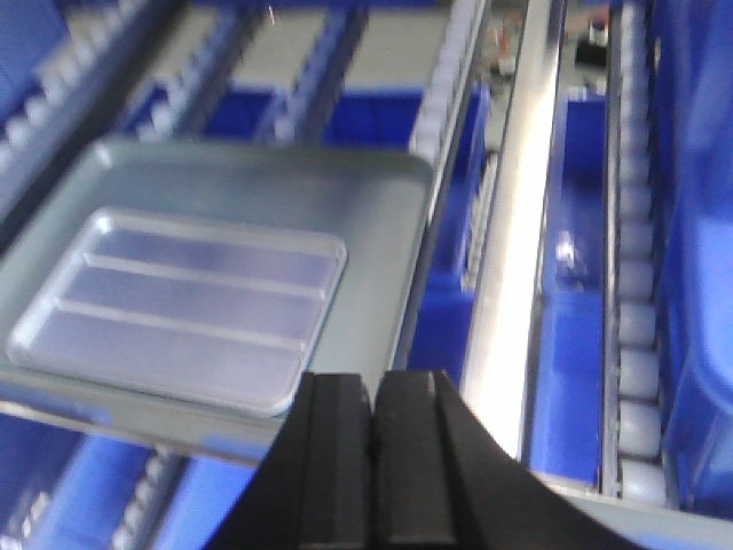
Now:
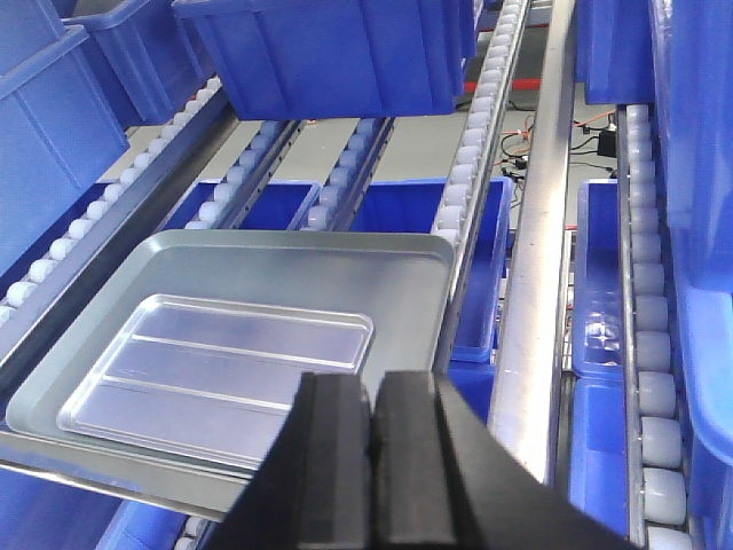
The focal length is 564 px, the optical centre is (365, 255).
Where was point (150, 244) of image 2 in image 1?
[100, 158]
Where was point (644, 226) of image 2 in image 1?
[634, 146]
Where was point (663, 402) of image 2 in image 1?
[643, 335]
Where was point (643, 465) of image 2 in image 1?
[619, 399]
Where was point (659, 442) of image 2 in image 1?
[636, 376]
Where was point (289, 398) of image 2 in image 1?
[257, 328]
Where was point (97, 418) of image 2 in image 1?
[52, 350]
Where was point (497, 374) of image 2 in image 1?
[476, 303]
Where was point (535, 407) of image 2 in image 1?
[514, 340]
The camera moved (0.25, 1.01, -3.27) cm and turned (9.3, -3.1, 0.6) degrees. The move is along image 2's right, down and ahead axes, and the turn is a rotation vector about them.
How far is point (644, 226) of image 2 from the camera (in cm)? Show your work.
In image 1: (634, 146)
Lens distortion: small
With the camera's turn undone = (634, 146) rotated by (-9.3, 3.1, -0.6) degrees = (666, 234)
Parallax in x = 666 - 644 = 22 px
Pixels from centre = 666 - 365 = 301 px
Depth = (focal length * move right - pixels from centre * move ahead) / parallax = (564 * 0.25 - 301 * (-3.27)) / 22 = (141 - (-984.27)) / 22 = 1125.27 / 22 = 51.1 cm
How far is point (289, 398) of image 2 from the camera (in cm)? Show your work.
In image 1: (257, 328)
Lens distortion: small
With the camera's turn undone = (257, 328) rotated by (-9.3, 3.1, -0.6) degrees = (286, 424)
Parallax in y = 424 - 398 = 26 px
Pixels from centre = 424 - 255 = 169 px
Depth = (focal length * move down - pixels from centre * move ahead) / parallax = (564 * 1.01 - 169 * (-3.27)) / 26 = (569.64 - (-552.63)) / 26 = 1122.27 / 26 = 43.2 cm
